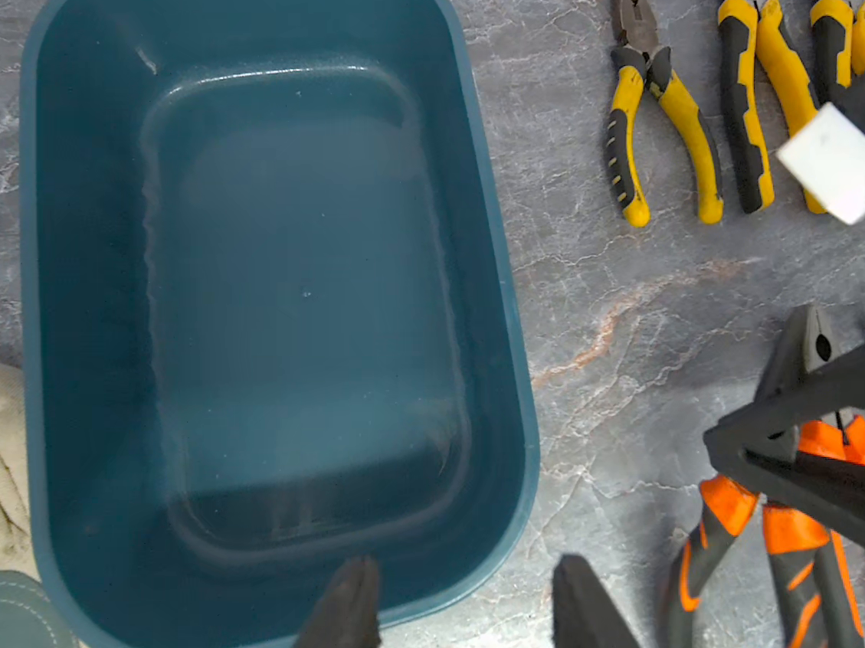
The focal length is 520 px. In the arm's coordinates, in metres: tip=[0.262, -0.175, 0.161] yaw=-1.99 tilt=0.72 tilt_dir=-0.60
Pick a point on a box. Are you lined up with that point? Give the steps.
Box: pixel (85, 319)
Going straight down, the gripper lands at: (405, 491)
Error right in the image ≈ -0.123 m
Error up in the image ≈ 0.065 m
Image right, in the arm's axes = (cos(yaw), sin(yaw)) = (cos(-1.99), sin(-1.99)) = (-0.407, -0.913)
Image up, in the arm's axes = (-sin(yaw), cos(yaw)) = (0.913, -0.407)
Move = error right · image right + error up · image up = -0.123 · (-0.407, -0.913) + 0.065 · (0.913, -0.407) = (0.109, 0.086) m
Target = tip + move = (0.262, -0.175) + (0.109, 0.086) = (0.371, -0.089) m
Distance to move = √(0.109² + 0.086²) = 0.139 m
Lined up (within 0.02 m)? 0.139 ≥ 0.02, so no
